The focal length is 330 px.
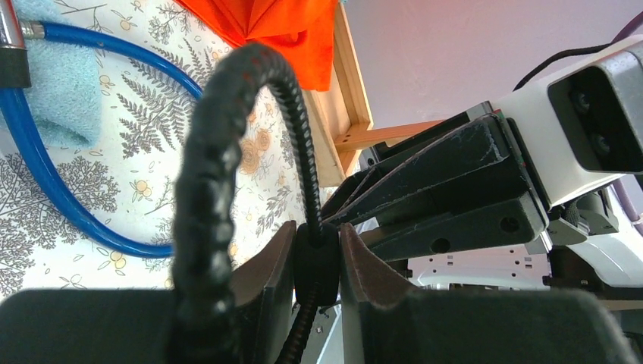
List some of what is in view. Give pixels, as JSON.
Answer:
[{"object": "black ribbed cable", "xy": [299, 129]}]

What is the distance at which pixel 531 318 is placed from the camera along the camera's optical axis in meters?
0.032

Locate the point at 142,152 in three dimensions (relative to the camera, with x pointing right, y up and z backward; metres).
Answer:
(-0.160, 0.030, -0.287)

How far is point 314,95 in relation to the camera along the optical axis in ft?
1.578

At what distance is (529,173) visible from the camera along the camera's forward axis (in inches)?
6.16

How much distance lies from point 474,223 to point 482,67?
24.31 inches

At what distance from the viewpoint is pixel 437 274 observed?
0.501 m

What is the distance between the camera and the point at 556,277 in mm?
434

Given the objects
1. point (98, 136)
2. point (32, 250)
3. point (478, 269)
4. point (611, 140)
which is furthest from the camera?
point (478, 269)

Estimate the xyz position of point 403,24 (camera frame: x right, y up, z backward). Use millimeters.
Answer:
(163, 327, -660)

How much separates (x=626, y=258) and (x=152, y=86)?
1.614 feet

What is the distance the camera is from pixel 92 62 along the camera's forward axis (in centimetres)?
24.0

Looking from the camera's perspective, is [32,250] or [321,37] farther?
[321,37]

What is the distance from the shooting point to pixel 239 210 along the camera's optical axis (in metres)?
0.397

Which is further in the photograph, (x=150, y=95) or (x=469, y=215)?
(x=150, y=95)

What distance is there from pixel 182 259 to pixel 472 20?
72.4 centimetres

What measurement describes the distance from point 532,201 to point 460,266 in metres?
0.380

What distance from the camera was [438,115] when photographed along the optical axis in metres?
0.735
